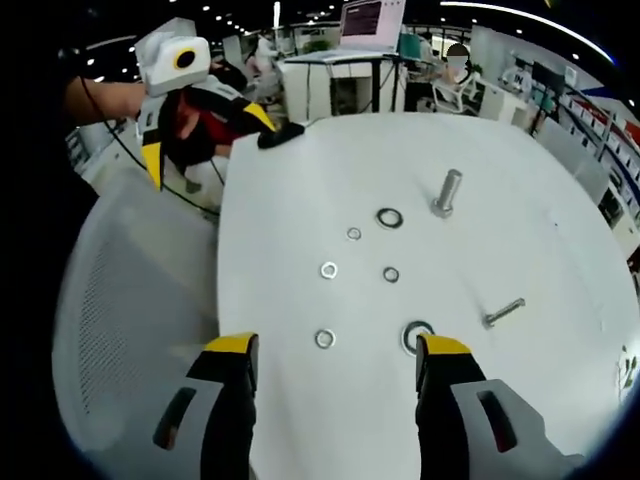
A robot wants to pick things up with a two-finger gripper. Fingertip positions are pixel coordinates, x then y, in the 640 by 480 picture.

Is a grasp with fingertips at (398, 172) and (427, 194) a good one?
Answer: No

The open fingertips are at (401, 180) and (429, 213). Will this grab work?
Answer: No

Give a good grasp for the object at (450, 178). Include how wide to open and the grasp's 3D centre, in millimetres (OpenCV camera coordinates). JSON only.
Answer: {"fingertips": [[431, 195], [464, 188]], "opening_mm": 59, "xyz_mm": [153, -67, 230]}

